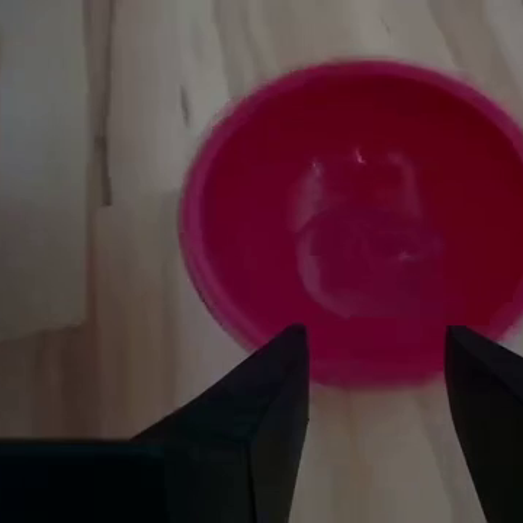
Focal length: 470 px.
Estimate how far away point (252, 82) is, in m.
0.226
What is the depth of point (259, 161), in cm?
16.5
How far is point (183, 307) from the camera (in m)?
0.180
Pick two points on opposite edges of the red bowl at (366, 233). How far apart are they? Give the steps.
Actual span ≈ 11.3 cm
Edges: (211, 311), (520, 131)
Apparent span = √((520 - 211)² + (311 - 131)²) = 358 px
